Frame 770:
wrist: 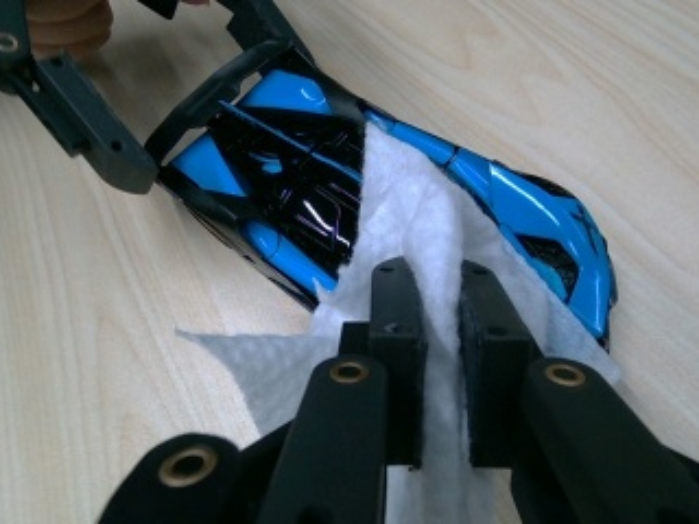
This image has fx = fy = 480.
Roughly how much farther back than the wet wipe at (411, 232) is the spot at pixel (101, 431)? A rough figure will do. 0.06 meters
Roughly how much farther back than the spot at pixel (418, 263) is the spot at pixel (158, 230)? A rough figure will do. 0.10 meters
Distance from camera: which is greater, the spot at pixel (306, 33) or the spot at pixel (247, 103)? the spot at pixel (306, 33)
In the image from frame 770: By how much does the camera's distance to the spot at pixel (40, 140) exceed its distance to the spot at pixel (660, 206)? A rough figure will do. 0.09 meters
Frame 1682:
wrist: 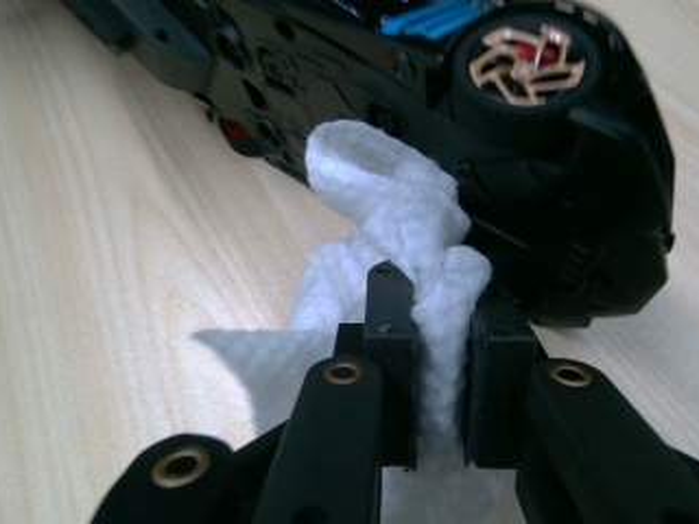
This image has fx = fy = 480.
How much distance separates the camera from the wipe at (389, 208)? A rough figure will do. 0.08 meters
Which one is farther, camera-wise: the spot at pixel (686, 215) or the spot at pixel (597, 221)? the spot at pixel (686, 215)
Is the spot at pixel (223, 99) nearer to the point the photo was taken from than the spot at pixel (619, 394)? no
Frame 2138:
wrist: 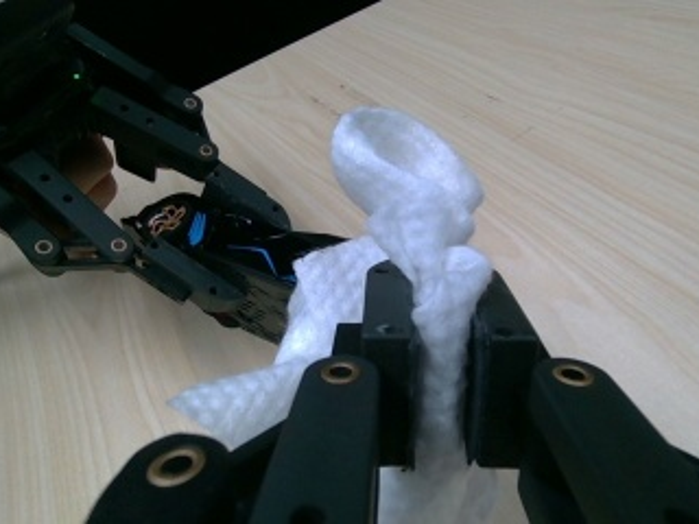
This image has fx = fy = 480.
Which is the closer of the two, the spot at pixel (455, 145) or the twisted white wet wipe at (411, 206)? the twisted white wet wipe at (411, 206)
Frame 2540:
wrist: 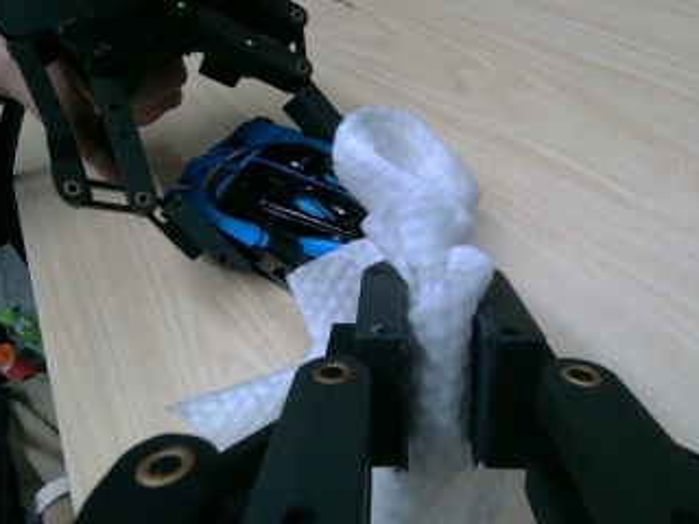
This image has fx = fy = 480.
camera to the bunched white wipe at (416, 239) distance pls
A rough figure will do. 0.09 meters
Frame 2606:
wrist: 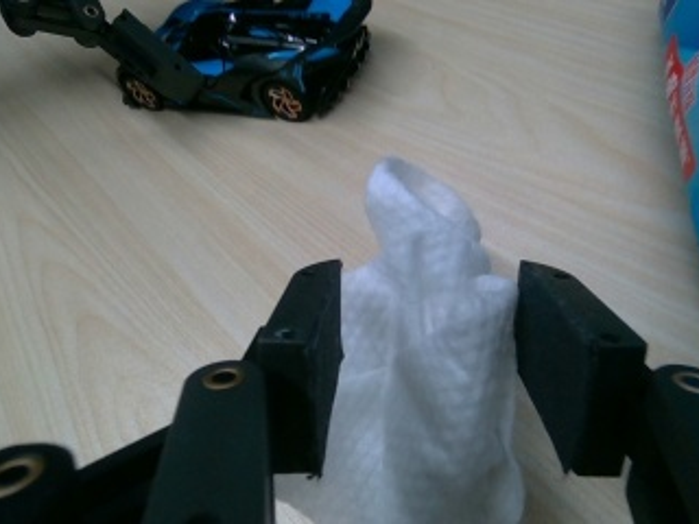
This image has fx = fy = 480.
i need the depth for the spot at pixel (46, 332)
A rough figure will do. 0.19 meters
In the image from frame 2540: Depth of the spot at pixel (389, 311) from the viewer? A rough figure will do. 0.08 meters
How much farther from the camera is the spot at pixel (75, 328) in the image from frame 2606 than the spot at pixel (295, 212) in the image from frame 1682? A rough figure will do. 0.04 meters
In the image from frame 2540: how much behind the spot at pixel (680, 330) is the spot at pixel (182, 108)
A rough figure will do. 0.19 meters
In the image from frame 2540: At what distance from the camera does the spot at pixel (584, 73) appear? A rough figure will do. 0.23 meters
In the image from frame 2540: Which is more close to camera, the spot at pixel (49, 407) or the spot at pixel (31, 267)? the spot at pixel (31, 267)
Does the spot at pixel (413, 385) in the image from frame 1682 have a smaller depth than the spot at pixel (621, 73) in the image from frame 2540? yes
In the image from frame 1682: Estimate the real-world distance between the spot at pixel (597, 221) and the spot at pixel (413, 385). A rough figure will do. 0.04 meters
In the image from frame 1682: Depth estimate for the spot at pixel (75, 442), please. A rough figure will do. 0.12 meters
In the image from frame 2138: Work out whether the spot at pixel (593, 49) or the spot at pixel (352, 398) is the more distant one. the spot at pixel (593, 49)
